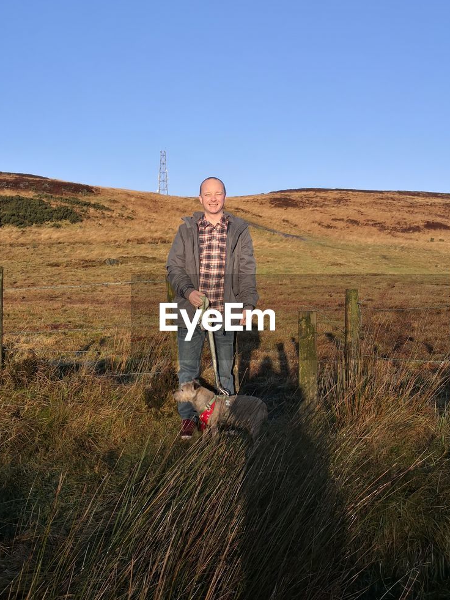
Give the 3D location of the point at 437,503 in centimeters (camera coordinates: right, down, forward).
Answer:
(115, 109, 346)

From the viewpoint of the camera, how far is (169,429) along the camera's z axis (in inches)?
175

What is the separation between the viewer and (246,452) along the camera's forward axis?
3.30 meters

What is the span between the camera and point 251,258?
4950mm

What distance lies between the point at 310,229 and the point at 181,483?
4591 cm

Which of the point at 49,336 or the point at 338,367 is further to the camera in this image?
the point at 49,336

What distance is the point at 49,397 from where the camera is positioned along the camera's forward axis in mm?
4884

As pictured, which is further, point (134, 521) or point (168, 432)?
point (168, 432)

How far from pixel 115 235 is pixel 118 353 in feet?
94.2

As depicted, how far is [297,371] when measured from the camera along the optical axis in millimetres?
9081

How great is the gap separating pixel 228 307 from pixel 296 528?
238cm

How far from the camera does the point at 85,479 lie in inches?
139

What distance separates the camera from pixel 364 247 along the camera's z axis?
40.0m

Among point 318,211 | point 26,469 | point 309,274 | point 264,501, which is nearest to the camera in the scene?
point 264,501

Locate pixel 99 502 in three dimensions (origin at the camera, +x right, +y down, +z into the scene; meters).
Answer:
(-0.54, 0.86, 2.72)

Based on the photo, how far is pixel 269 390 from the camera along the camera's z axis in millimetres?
7714

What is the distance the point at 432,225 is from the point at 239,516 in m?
51.4

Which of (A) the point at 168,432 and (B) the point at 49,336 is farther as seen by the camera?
(B) the point at 49,336

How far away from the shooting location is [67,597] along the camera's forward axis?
2066mm

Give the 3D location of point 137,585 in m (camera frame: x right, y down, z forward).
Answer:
(-0.29, 0.95, 2.11)

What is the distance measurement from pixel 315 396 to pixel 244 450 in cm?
227

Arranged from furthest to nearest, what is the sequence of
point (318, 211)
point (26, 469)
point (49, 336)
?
point (318, 211), point (49, 336), point (26, 469)

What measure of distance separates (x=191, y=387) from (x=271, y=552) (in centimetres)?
209
